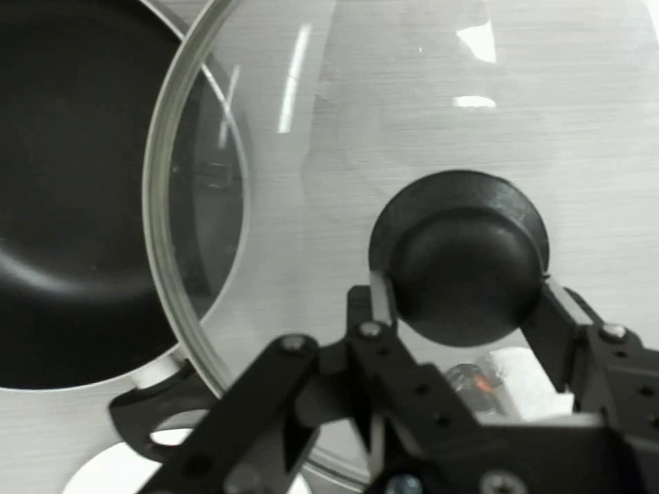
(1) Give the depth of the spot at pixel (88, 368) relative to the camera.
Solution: 32.3 cm.
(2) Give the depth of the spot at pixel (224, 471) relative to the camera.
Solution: 8.5 cm.
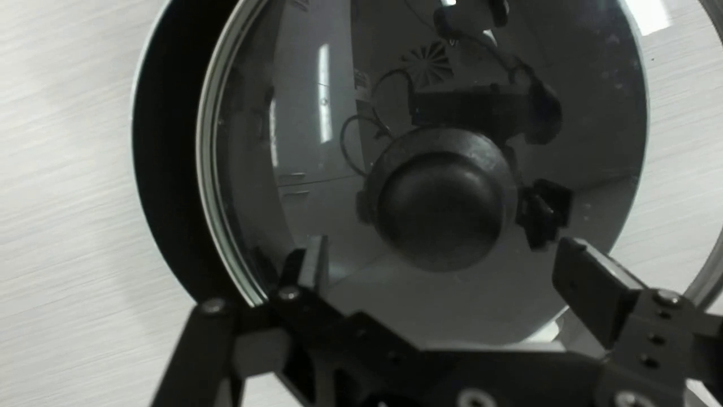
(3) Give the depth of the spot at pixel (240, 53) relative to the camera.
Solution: 20.4 cm.
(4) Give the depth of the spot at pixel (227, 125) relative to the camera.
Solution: 22.0 cm.
